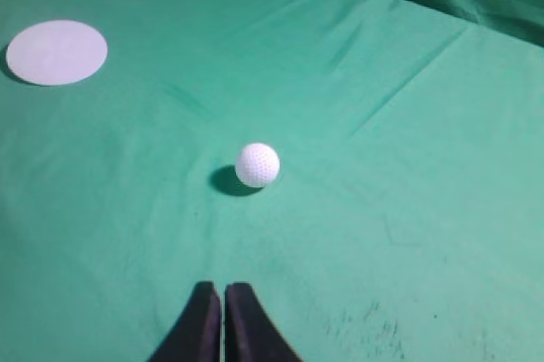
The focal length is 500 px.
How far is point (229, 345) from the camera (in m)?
0.095
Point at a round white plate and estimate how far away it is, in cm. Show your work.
Position in the image: (52, 53)
Endpoints: (6, 53), (106, 53)
Apparent size = 106 − 6 = 100 px
Physical size ≈ 13.0 cm
Depth = focal length × physical size / apparent size = 500 × 13.0 / 100 = 65.0 cm
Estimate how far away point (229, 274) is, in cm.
40.1
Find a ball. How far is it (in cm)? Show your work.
Position in the image: (256, 164)
Endpoints: (235, 165), (279, 165)
Apparent size = 279 − 235 = 44 px
Physical size ≈ 3.9 cm
Depth = focal length × physical size / apparent size = 500 × 3.9 / 44 = 44.3 cm
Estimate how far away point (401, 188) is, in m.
0.460
